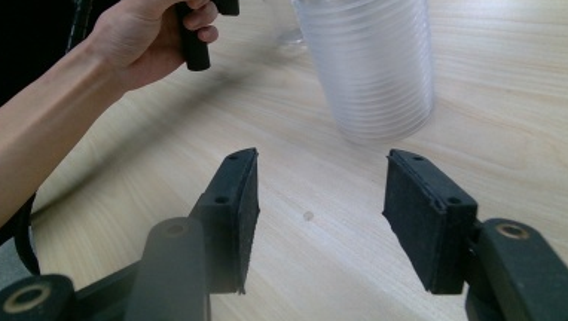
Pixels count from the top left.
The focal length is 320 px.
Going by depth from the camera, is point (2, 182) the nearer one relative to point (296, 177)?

No.

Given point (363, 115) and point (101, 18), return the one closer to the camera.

Point (363, 115) is closer.

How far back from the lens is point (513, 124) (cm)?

17.9 cm from the camera.

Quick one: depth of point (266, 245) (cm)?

It's 18.8 cm away.

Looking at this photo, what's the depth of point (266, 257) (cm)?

About 18.3 cm.

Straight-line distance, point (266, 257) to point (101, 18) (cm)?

I get 23.6 cm.

